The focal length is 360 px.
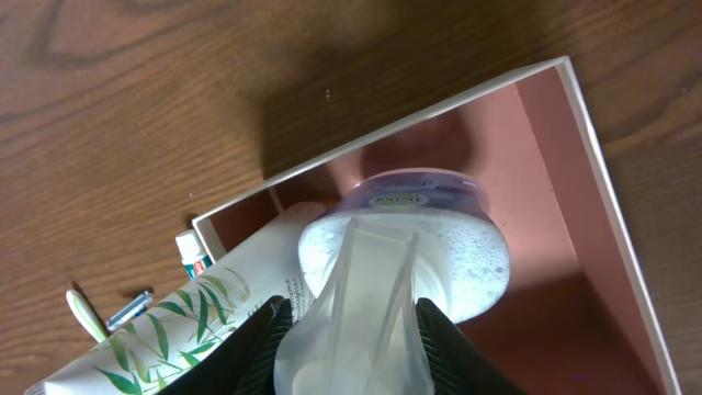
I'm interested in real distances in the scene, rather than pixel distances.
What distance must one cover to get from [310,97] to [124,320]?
0.285 meters

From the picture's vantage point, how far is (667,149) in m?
0.215

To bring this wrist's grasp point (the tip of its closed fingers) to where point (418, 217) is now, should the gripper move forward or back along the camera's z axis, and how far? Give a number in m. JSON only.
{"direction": "forward", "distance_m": 0.019}

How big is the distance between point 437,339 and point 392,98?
19.2 centimetres

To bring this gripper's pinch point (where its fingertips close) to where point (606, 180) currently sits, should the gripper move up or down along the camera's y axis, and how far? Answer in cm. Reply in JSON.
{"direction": "up", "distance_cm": 4.1}

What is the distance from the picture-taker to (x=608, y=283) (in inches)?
7.78

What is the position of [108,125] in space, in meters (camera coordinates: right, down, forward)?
(-0.197, -0.058, 0.291)

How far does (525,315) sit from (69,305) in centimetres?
40.7

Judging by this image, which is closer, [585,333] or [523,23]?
[523,23]

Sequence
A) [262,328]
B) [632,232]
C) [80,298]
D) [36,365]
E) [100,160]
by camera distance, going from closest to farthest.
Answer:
[262,328], [632,232], [100,160], [80,298], [36,365]

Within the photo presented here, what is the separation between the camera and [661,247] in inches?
9.04

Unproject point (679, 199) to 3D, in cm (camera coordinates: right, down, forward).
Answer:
(20.7, 0.2, 22.0)

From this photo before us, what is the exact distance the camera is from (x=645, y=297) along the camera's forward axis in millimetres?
152

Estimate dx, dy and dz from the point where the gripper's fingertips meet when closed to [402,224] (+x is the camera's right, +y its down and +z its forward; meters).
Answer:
(0.018, -0.026, 0.020)

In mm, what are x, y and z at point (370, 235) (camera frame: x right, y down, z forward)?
(7, 12, 107)

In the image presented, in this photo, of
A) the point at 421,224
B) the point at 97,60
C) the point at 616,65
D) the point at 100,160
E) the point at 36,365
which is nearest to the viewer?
the point at 421,224

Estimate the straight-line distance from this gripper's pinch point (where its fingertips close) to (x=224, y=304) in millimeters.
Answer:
49

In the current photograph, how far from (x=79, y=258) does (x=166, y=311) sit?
0.308 meters

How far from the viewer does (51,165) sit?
313 millimetres

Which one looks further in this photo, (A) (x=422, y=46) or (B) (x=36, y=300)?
(B) (x=36, y=300)

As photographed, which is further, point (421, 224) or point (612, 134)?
point (612, 134)

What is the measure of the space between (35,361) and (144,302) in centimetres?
18.7

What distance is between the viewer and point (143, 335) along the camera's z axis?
0.093 meters

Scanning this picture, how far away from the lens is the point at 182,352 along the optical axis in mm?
101

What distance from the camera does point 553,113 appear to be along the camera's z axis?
17.6 centimetres

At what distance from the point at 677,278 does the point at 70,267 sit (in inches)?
19.60

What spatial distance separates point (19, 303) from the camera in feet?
1.216
